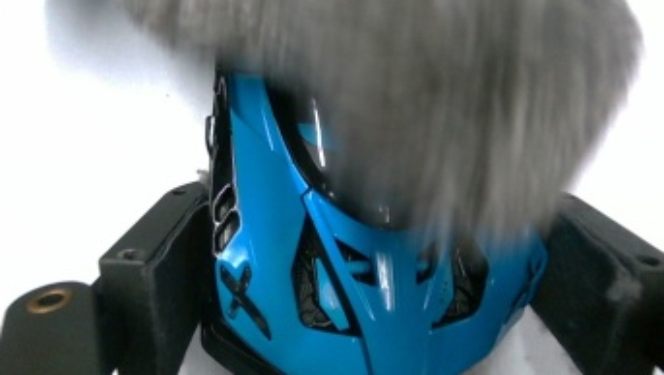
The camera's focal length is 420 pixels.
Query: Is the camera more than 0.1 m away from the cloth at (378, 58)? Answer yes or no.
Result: No.
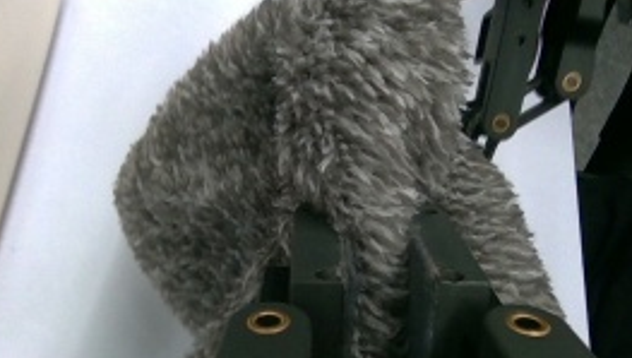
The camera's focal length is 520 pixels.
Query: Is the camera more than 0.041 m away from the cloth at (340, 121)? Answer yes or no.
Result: Yes.
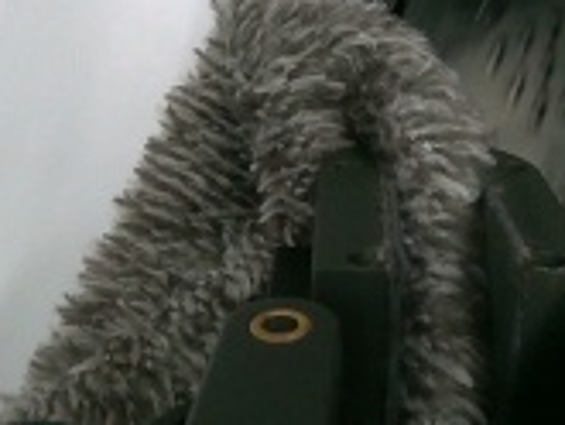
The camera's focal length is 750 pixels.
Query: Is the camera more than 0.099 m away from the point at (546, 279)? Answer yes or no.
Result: No.
